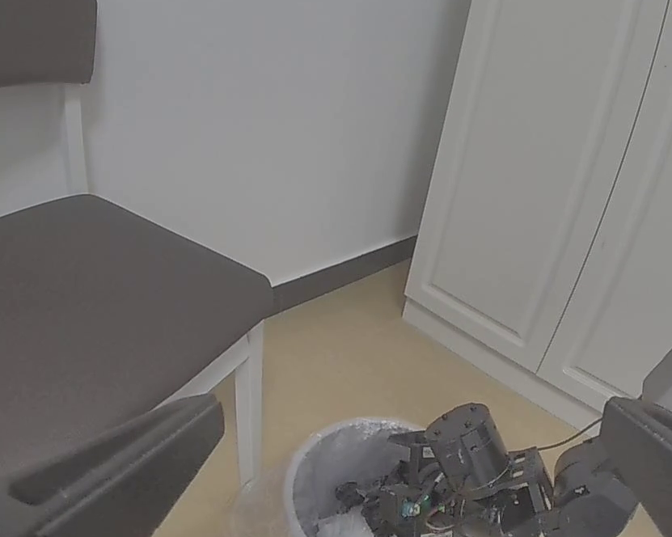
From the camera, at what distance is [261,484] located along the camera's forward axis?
0.499 metres

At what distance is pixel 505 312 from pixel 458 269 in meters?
0.151

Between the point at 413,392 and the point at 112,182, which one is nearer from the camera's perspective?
the point at 112,182

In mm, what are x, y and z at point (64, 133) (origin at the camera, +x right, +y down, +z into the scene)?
(-407, -181, 550)

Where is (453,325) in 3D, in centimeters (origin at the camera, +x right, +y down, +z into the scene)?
(29.5, 15.1, 104.8)

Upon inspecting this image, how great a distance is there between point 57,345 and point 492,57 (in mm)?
854

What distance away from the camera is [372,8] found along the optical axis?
843mm

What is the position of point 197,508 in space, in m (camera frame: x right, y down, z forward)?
(-0.233, 0.394, 0.648)

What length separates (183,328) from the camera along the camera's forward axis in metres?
0.385

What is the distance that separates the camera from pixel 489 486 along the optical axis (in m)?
0.319

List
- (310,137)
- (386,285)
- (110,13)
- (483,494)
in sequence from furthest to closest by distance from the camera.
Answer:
(386,285) → (310,137) → (110,13) → (483,494)

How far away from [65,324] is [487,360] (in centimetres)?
90.4

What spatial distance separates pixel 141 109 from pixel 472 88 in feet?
2.140

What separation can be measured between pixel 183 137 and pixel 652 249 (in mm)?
882

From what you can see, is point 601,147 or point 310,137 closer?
point 601,147

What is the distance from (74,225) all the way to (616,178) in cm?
85.9

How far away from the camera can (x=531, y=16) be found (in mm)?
656

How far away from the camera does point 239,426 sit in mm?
573

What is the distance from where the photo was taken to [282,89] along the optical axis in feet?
2.659

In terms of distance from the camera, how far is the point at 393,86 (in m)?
1.025

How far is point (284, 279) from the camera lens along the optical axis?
1.098 metres

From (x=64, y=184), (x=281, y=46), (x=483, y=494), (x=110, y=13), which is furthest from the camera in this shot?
(x=281, y=46)

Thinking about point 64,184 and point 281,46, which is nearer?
point 64,184
